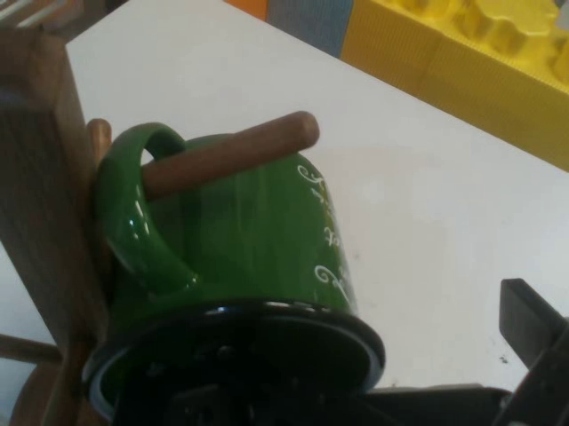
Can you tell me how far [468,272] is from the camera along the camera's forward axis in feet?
1.544

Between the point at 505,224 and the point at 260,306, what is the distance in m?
0.430

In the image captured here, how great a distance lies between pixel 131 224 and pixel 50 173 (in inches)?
0.86

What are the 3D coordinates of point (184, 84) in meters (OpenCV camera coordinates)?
(-0.104, -0.132, 0.556)

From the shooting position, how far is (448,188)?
0.524 meters

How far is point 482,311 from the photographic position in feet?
1.480

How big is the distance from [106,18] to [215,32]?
0.119m

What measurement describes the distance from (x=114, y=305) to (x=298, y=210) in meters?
0.061

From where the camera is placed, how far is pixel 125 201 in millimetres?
131

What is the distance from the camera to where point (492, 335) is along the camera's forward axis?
0.439 meters

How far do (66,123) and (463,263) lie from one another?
1.379 feet

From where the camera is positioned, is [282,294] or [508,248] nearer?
[282,294]

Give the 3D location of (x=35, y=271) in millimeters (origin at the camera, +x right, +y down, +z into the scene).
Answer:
(-69, 16, 150)

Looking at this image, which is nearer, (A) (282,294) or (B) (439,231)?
(A) (282,294)

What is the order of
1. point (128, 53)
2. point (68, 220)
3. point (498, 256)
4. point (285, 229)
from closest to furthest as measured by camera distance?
point (68, 220)
point (285, 229)
point (498, 256)
point (128, 53)

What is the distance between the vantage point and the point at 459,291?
459mm

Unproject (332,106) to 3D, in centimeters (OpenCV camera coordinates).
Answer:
(4.9, -11.3, 56.8)

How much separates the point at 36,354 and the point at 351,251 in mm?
289

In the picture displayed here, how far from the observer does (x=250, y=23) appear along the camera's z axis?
0.627 m

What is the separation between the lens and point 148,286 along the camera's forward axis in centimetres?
14.0

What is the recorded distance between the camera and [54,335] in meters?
0.189

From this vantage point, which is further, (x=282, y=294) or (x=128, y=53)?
(x=128, y=53)

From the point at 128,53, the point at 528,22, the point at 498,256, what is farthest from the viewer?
the point at 528,22
